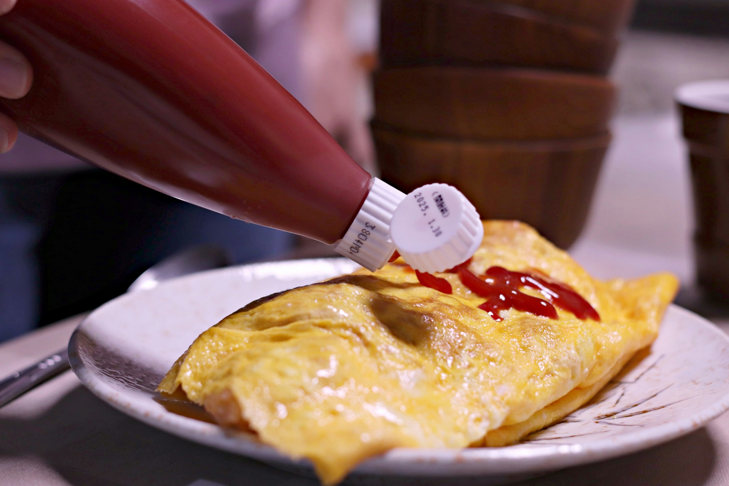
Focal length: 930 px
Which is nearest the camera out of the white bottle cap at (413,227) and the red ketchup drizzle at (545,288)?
white bottle cap
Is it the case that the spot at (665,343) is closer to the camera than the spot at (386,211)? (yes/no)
no
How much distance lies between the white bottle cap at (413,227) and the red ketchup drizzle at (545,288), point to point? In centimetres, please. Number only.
8.1
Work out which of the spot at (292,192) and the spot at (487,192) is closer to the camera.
spot at (292,192)
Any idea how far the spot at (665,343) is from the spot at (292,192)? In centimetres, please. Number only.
17.5
